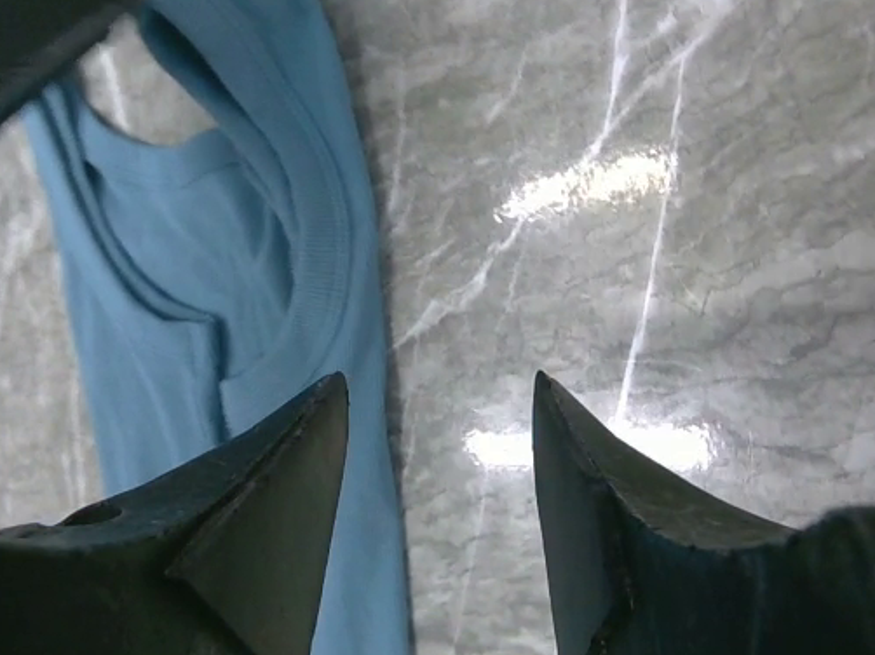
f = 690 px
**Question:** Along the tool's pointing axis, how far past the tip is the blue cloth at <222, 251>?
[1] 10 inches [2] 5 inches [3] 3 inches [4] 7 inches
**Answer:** [2] 5 inches

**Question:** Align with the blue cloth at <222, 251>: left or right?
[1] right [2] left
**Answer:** [2] left

